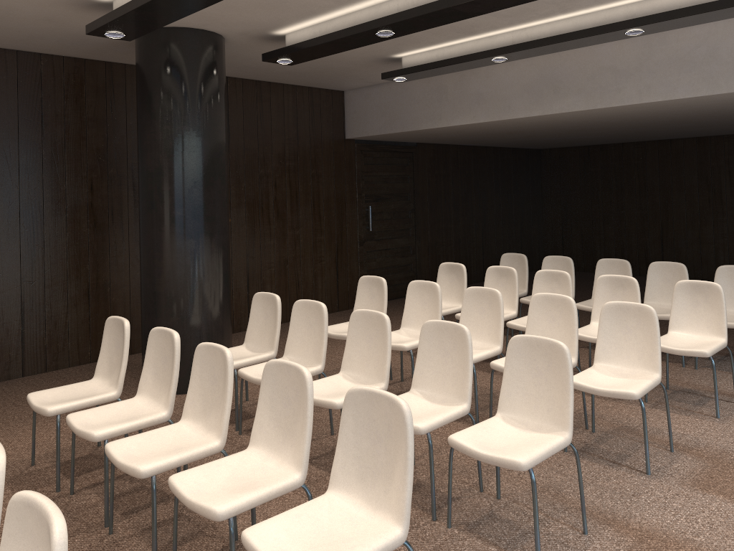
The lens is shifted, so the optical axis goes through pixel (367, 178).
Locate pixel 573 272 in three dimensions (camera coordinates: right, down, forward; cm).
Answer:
(227, 104, 692)

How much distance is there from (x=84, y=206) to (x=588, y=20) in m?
5.21

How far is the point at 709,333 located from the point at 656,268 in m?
1.49

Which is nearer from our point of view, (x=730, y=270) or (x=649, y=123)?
(x=730, y=270)

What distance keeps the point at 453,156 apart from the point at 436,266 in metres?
1.92

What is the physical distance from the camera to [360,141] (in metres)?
9.35

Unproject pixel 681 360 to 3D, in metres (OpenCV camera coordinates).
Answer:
(2.97, 1.72, 5.95)

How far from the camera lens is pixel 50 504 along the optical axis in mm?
1615

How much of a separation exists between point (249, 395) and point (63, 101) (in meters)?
3.52

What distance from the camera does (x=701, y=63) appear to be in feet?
18.7

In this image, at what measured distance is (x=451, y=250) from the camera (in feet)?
35.3

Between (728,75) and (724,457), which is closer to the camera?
(724,457)

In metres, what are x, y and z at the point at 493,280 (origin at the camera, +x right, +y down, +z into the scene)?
(1.28, 1.03, 6.36)

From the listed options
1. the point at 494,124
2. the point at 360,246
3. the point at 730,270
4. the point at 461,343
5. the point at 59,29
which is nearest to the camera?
the point at 461,343

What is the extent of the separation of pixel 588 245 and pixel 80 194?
931 cm

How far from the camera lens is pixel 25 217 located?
6092 mm

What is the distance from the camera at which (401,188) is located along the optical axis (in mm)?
9945

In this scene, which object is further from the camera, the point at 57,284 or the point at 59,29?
the point at 57,284

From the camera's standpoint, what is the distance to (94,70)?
6609 mm

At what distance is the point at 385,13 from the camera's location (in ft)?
16.0

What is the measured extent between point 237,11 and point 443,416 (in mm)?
3416

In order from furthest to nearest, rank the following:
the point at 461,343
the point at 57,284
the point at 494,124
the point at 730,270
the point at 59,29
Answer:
the point at 494,124
the point at 57,284
the point at 730,270
the point at 59,29
the point at 461,343

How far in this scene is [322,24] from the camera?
543cm
